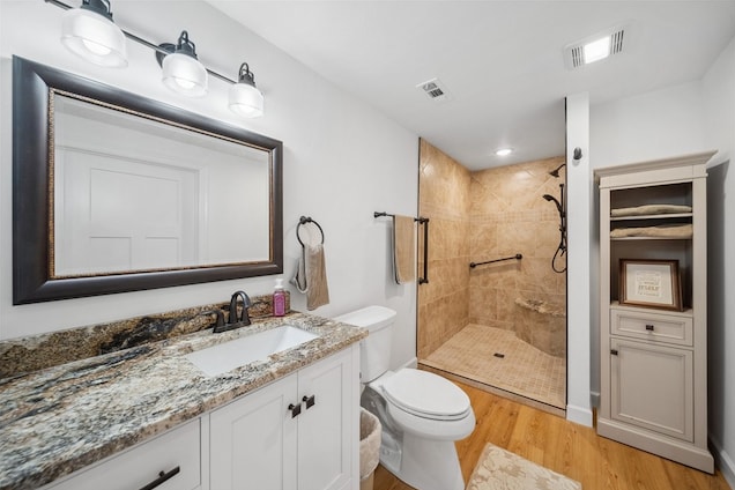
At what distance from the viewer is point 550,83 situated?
5.96 ft

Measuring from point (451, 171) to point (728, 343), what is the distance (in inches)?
100.0

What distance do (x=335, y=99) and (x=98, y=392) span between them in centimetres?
185

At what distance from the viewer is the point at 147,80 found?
1067 millimetres

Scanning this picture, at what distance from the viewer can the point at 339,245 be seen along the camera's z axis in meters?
1.86

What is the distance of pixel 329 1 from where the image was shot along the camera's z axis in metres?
1.23

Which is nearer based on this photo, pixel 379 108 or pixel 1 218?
pixel 1 218

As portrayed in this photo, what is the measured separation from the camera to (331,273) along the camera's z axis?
1.81 meters

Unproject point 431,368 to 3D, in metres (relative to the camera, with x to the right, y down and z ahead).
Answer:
(0.62, 1.19, 2.63)

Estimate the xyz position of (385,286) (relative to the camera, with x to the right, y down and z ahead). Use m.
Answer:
(0.15, 0.34, 2.28)

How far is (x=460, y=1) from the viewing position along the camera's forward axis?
1.22 metres

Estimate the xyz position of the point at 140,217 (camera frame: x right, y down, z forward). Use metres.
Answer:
(-0.86, -0.10, 1.04)

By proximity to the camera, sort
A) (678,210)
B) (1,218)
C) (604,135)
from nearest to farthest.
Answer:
(1,218) < (678,210) < (604,135)

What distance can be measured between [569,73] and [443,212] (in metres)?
1.65

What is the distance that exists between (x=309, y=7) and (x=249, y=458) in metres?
1.77

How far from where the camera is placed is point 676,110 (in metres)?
1.85

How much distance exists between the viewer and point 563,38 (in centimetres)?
142

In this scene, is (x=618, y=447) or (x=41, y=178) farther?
(x=618, y=447)

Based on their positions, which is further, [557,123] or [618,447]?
[557,123]

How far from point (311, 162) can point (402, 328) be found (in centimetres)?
164

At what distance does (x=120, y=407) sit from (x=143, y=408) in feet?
0.20

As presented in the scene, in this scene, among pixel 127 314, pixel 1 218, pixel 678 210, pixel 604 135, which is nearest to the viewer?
pixel 1 218

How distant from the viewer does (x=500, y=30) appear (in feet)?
4.51
